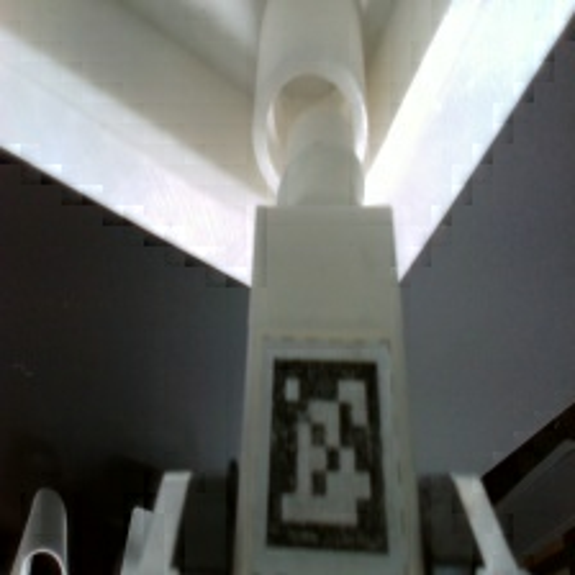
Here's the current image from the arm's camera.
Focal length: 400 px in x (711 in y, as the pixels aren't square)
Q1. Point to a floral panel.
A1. No floral panel in view

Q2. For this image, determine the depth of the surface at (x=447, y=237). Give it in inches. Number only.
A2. 6.9

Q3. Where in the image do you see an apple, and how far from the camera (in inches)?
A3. Can't see any apple

